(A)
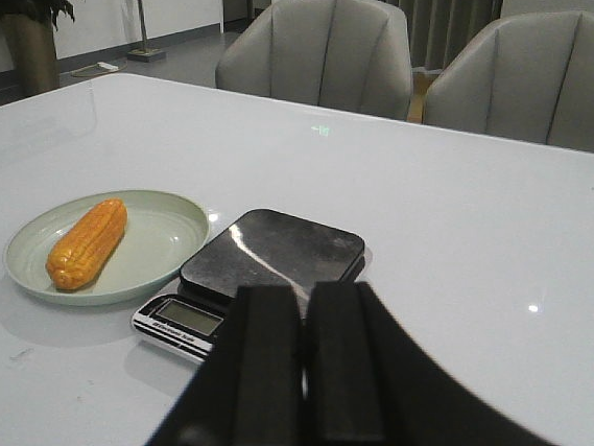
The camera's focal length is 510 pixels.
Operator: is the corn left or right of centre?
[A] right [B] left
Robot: [B]
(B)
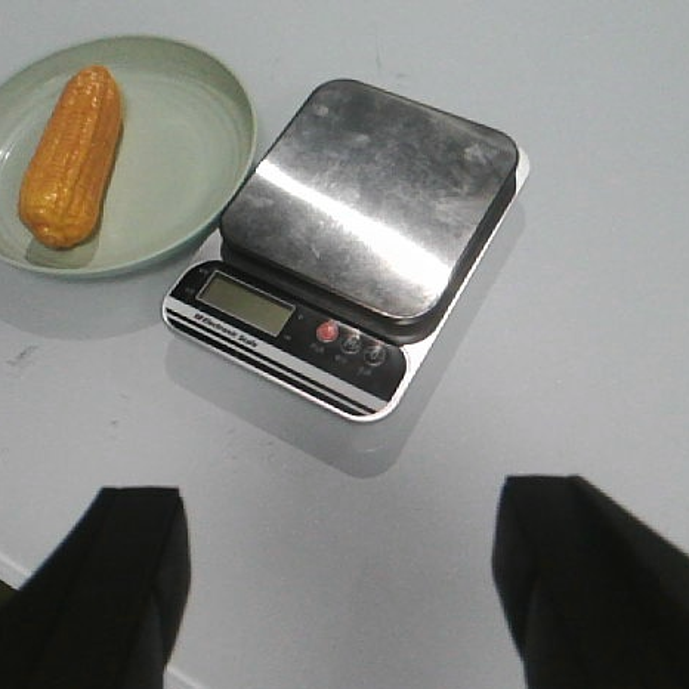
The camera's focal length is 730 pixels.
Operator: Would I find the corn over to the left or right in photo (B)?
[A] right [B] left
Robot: [B]
